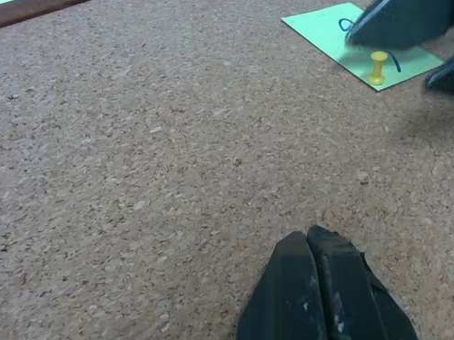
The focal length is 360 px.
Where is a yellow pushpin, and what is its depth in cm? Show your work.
Pixel: (375, 78)
Opposite edges: (375, 84), (380, 51)
Size in pixels = sqrt((380 - 375)**2 + (84 - 51)**2) = 33 px
Actual size ~ 1.4 cm
Depth = focal length * actual size / size in pixels = 360 * 1.4 / 33 = 15.3 cm
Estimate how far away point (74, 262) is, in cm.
9.7
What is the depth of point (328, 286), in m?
0.07
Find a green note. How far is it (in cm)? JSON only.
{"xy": [319, 26], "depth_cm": 19.2}
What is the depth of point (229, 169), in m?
0.12
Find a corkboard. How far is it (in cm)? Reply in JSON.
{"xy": [10, 13], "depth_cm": 17.3}
